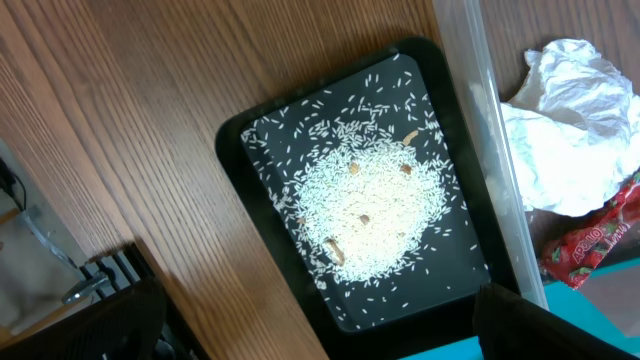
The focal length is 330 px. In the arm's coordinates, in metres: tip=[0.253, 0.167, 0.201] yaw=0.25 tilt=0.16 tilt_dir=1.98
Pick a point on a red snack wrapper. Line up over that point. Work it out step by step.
Red snack wrapper: pixel (592, 243)
Going straight down, the gripper lands at: (326, 151)
Offset right in the image: about 0.222 m
Offset up in the image: about -0.065 m
Image right, in the arm's axes = (cos(yaw), sin(yaw)) = (cos(0.25), sin(0.25)) = (0.969, 0.247)
Image up, in the arm's axes = (-sin(yaw), cos(yaw)) = (-0.247, 0.969)
Move = offset right * image right + offset up * image up = 0.222 * (0.969, 0.247) + (-0.065) * (-0.247, 0.969) = (0.231, -0.008) m
New position = tip + move = (0.253, 0.167) + (0.231, -0.008) = (0.484, 0.159) m
Length of the move = sqrt(0.231^2 + (-0.008)^2) = 0.231 m
Lined up to begin with (within 0.02 m)? 0.231 >= 0.02, so no
